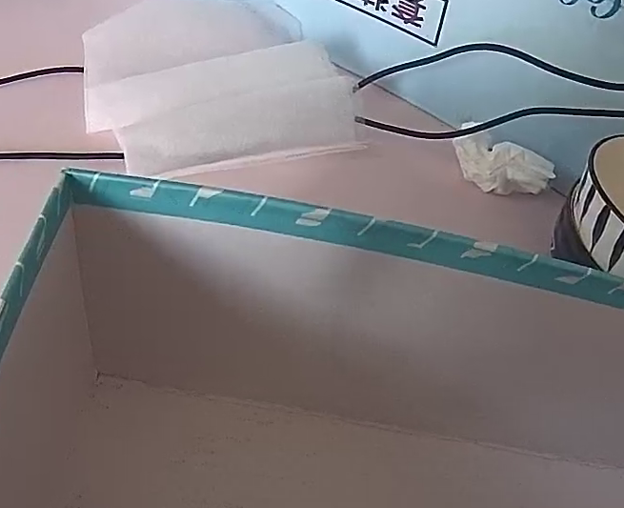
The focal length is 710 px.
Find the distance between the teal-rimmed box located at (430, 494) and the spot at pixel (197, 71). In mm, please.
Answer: 282
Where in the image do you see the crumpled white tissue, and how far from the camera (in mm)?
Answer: (502, 161), 417 millimetres
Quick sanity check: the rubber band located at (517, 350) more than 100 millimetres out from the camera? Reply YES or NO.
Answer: Not in view
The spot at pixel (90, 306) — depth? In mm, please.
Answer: 265
